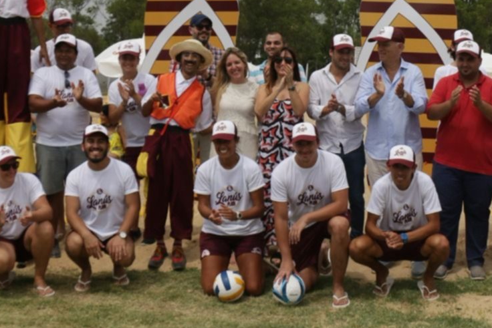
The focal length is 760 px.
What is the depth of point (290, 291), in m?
5.688
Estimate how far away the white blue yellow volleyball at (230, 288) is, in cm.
581.2
